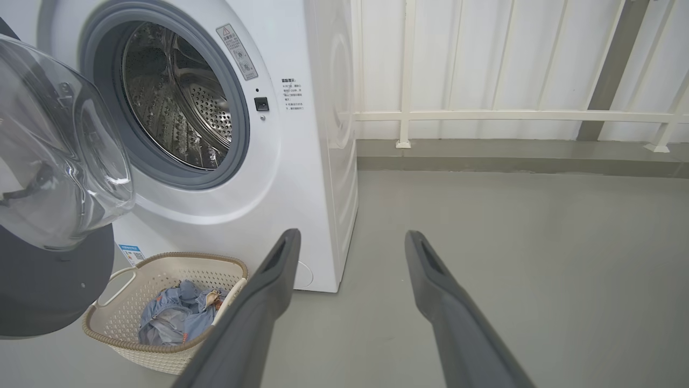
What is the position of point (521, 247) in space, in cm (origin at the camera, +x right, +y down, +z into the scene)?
(49.8, 15.1, 72.7)

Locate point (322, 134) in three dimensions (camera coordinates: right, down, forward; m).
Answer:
(-0.033, -0.097, 0.453)

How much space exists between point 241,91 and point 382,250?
544 millimetres

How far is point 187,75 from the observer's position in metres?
0.654

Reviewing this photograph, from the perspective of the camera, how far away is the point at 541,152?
43.41 inches

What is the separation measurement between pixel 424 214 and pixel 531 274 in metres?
0.343

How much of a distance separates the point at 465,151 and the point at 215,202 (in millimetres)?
1038

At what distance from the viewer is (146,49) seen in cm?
55.4

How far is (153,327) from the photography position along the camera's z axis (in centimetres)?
54.0

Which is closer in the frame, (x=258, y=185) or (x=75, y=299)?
(x=75, y=299)

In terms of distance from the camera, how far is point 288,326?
58.0cm

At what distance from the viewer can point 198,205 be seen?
0.570 meters

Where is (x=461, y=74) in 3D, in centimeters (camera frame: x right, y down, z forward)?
(48.4, -48.1, 107.3)

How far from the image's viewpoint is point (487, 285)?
24.69 inches

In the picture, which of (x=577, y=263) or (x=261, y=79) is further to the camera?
(x=577, y=263)

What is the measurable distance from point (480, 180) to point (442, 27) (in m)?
0.613

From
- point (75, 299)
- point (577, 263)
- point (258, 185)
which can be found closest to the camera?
point (75, 299)

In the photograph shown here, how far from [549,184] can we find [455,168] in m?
0.348

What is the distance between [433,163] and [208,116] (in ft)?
2.953

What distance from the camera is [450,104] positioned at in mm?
1127

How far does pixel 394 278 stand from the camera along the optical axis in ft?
2.194

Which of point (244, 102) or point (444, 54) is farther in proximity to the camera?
point (444, 54)

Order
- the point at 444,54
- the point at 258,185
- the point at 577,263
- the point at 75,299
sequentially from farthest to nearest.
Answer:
the point at 444,54 > the point at 577,263 > the point at 258,185 > the point at 75,299
